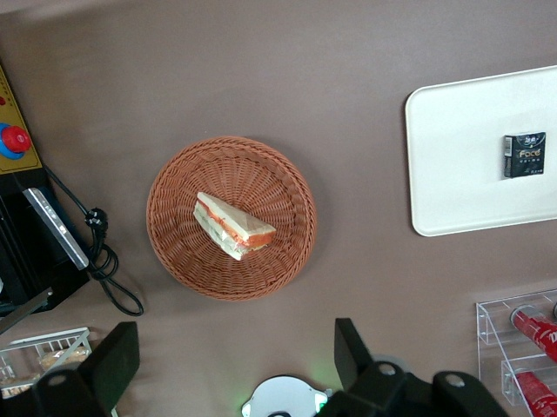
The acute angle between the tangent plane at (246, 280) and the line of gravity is 44°.
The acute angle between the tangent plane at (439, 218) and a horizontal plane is 1°.
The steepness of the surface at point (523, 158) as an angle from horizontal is 3°.
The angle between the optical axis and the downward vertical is 14°.
